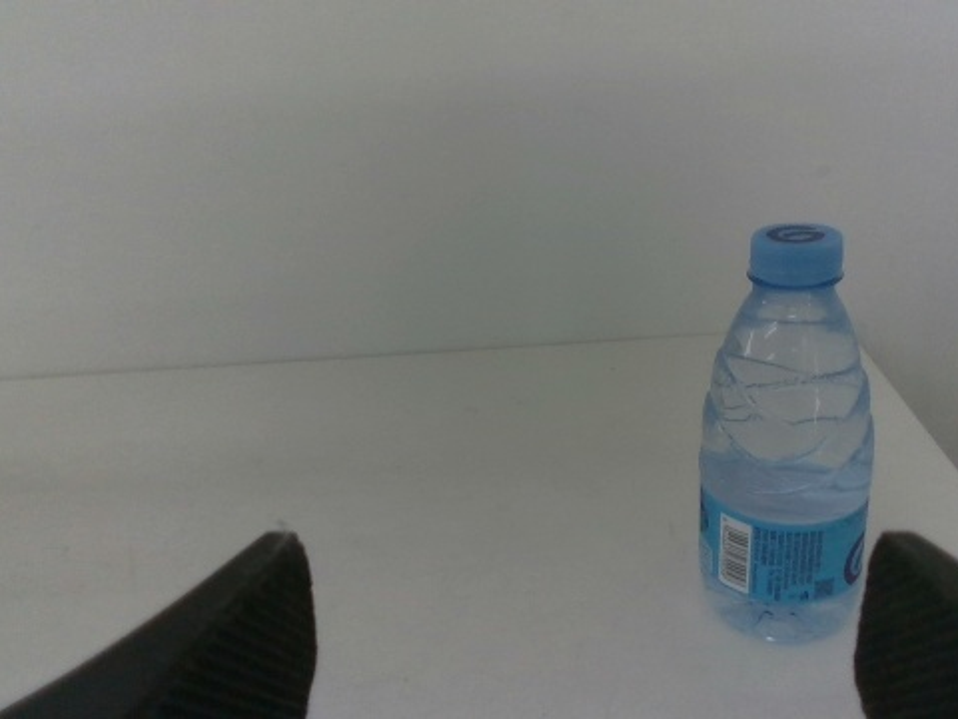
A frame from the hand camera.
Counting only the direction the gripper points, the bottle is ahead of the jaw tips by 20.3 centimeters.
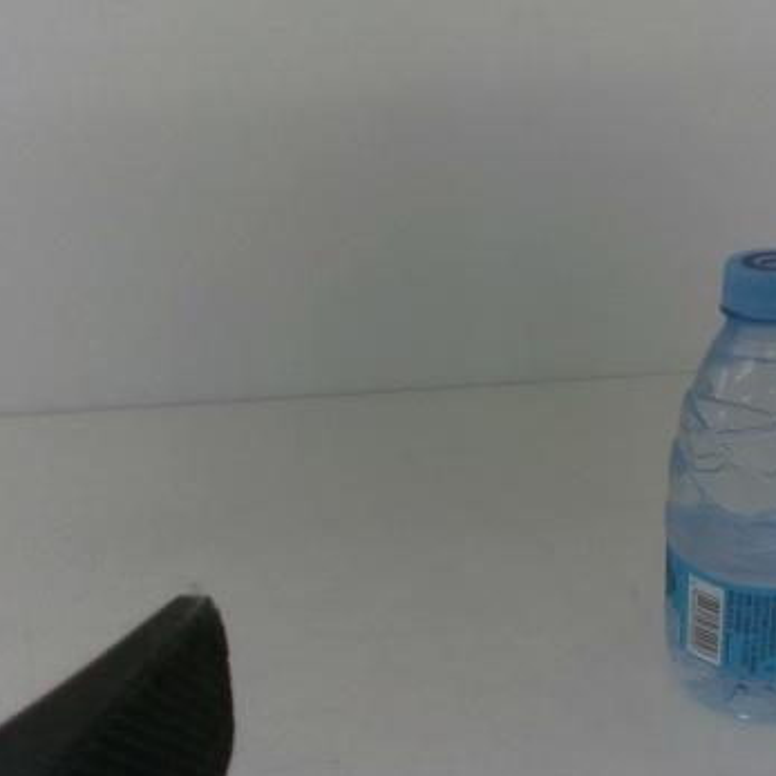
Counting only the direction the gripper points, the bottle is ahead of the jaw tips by 20.3 centimeters.
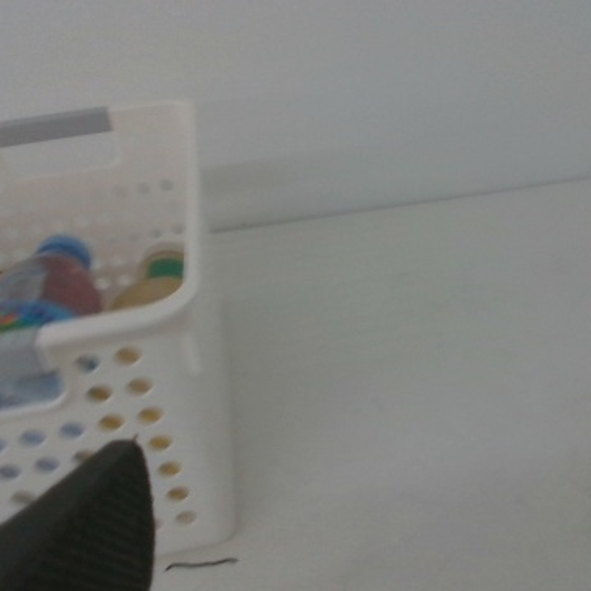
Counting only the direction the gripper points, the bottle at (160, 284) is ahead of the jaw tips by 28.1 centimeters.
